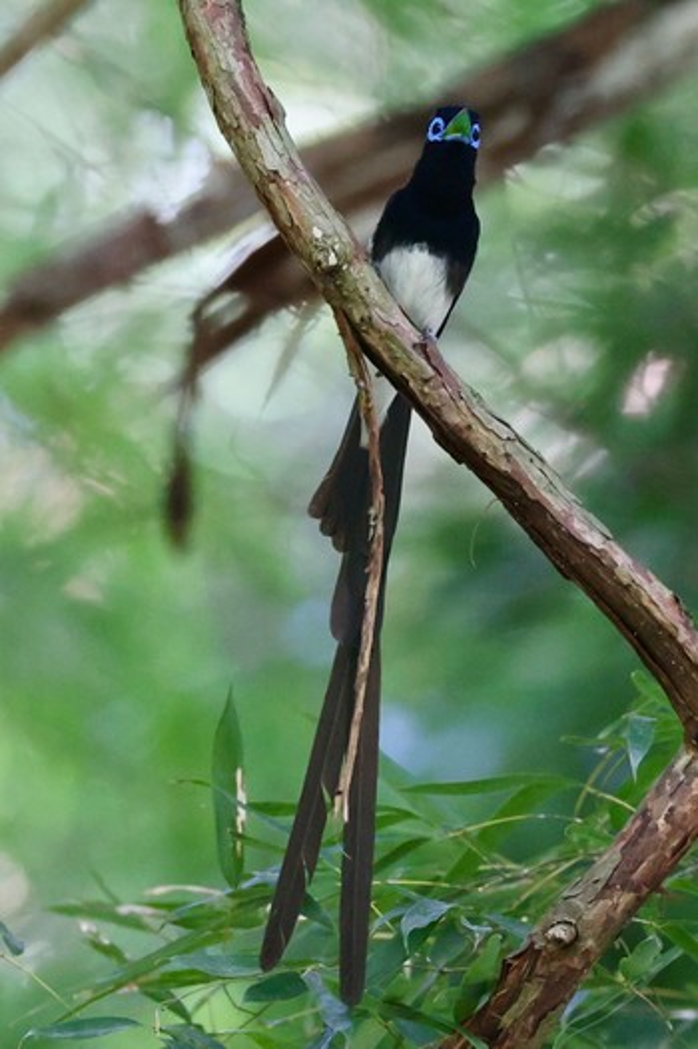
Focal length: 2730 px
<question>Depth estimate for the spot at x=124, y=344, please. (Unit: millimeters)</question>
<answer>About 1718 millimeters from the camera.</answer>
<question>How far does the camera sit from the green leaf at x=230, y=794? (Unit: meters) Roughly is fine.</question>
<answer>1.25 meters from the camera.</answer>
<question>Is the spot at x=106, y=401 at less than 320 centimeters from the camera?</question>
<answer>yes</answer>
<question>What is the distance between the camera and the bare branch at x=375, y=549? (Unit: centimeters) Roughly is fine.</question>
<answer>About 117 centimeters from the camera.</answer>
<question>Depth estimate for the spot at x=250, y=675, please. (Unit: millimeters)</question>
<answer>The spot at x=250, y=675 sits about 1719 millimeters away.</answer>
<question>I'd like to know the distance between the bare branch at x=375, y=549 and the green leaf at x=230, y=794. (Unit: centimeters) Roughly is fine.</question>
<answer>roughly 16 centimeters</answer>
